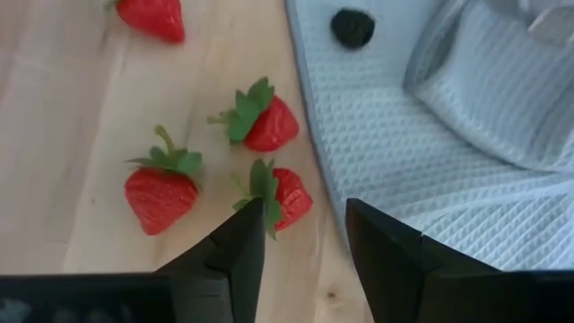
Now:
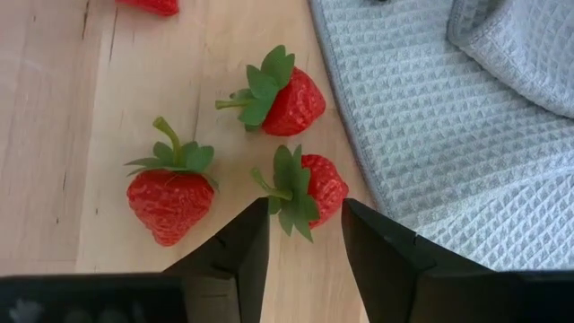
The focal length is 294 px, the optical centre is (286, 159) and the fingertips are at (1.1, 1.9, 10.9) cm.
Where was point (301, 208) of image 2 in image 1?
[269, 211]
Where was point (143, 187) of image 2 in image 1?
[138, 180]
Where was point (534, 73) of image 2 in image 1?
[470, 119]
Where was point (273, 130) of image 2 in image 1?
[253, 145]
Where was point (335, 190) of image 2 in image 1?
[299, 199]
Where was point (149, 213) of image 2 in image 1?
[141, 203]
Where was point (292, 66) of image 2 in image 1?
[272, 95]
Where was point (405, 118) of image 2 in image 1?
[366, 147]
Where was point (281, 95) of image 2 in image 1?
[261, 117]
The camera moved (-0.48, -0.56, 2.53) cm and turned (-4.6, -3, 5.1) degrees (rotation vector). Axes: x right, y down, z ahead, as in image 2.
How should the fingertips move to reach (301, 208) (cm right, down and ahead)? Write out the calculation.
Match in image 1: (269, 211)
Lens distortion: small
Corrected for the turn = (269, 211) rotated by (4.6, 3, -5.1) degrees = (288, 188)
Shift in y = 188 − 208 = -20 px
Pixels from centre = 188 − 159 = 29 px
Depth = (focal length × move down − pixels from centre × move ahead) ÷ shift = (294 × (-0.56) − 29 × 2.53) ÷ (-20) = (-164.64 − 73.37) ÷ (-20) = -238.01 ÷ (-20) = 11.9 cm
Right of the camera = (x − centre x) × depth ÷ focal length = (301 − 286) × 11.9 ÷ 294 = 0.6 cm
Down from the camera = (y − centre y) × depth ÷ focal length = (208 − 159) × 11.9 ÷ 294 = 2.0 cm
From the fingertips = (right, down, depth) − fingertips = (0.6, 2.0, 11.9) − (1.1, 1.9, 10.9) = (-0.5, 0.1, 1.0) cm
Between the fingers? maybe
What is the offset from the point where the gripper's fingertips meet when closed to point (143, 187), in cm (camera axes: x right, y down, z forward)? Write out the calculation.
Match in image 1: (138, 180)
Lens distortion: small
Corrected for the turn = (138, 180) rotated by (4.6, 3, -5.1) degrees = (159, 168)
Shift in y = 168 − 187 = -19 px
Pixels from centre = 168 − 159 = 9 px
Depth = (focal length × move down − pixels from centre × move ahead) ÷ shift = (294 × (-0.56) − 9 × 2.53) ÷ (-19) = (-164.64 − 22.77) ÷ (-19) = -187.41 ÷ (-19) = 9.9 cm
Right of the camera = (x − centre x) × depth ÷ focal length = (143 − 286) × 9.9 ÷ 294 = -4.8 cm
Down from the camera = (y − centre y) × depth ÷ focal length = (187 − 159) × 9.9 ÷ 294 = 0.9 cm
From the fingertips = (right, down, depth) − fingertips = (-4.8, 0.9, 9.9) − (1.1, 1.9, 10.9) = (-5.9, -1.0, -1.0) cm
Between the fingers? no
